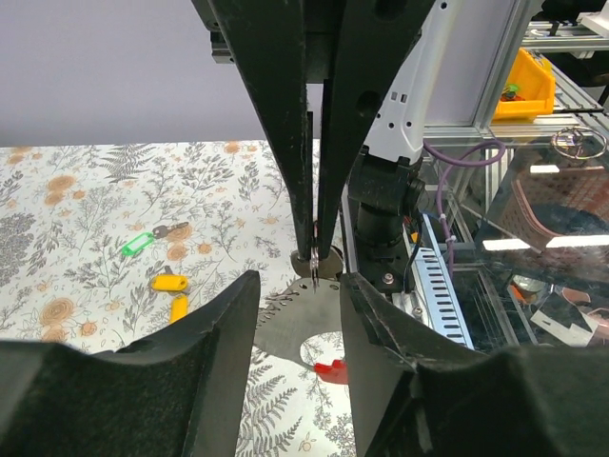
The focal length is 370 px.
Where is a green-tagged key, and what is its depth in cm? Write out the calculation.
Pixel: (143, 240)
Opposite edges: (123, 254), (152, 233)
Apparent size = √((152 - 123)² + (254 - 233)²) = 36 px
True size ≈ 5.0 cm
Depth = focal length × true size / apparent size = 370 × 5.0 / 36 = 51.4 cm
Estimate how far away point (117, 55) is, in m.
0.648
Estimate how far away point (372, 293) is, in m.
0.114
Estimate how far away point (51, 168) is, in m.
0.665
